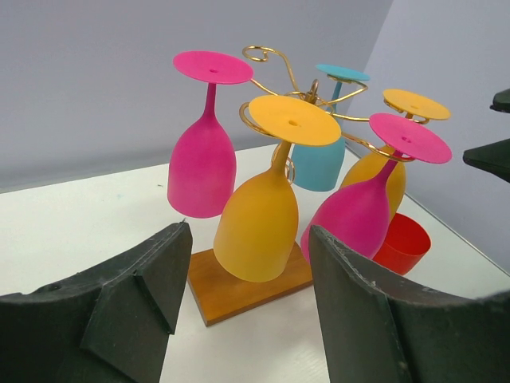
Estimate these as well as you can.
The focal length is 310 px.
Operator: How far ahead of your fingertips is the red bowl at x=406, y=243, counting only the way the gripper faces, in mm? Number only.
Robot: 161
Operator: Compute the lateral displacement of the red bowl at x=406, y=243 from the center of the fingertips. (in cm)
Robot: right: 22.9
